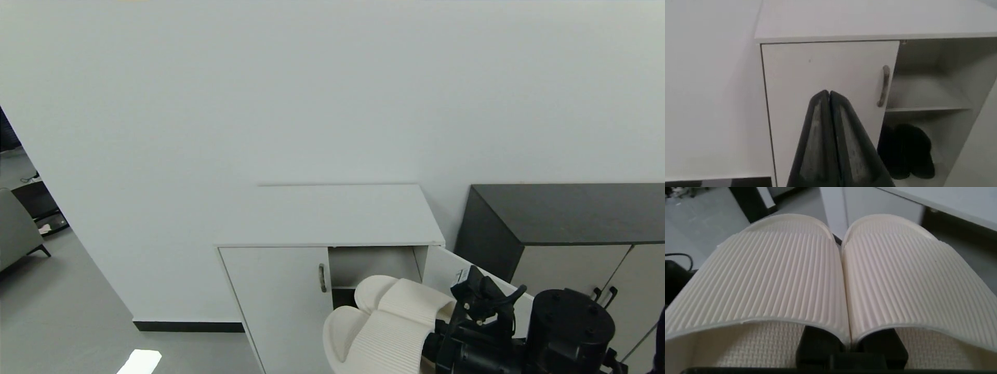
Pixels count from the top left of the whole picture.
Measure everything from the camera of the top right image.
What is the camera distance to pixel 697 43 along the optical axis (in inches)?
28.29

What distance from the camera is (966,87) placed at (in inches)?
28.48

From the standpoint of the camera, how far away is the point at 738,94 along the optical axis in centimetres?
82.8

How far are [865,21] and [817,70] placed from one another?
14.1cm

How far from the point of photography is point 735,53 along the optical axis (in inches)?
29.66

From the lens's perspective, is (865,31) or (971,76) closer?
(865,31)

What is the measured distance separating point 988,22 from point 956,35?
4.12 inches

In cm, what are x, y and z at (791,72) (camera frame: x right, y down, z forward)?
(-7.7, -4.1, 51.7)

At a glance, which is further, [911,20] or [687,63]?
[687,63]

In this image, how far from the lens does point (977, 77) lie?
679 mm

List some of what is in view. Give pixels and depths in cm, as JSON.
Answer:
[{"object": "shelf", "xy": [928, 108], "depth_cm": 67.2}]

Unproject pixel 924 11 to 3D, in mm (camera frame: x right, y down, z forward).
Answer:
(204, -181, 624)

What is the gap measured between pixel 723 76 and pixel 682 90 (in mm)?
139

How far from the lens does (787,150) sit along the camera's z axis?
63.6 centimetres

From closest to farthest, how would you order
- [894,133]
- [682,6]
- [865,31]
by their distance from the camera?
1. [865,31]
2. [682,6]
3. [894,133]

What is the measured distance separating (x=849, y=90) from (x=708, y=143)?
621 mm

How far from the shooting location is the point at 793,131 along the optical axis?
60.2 centimetres

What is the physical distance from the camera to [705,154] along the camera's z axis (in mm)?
942
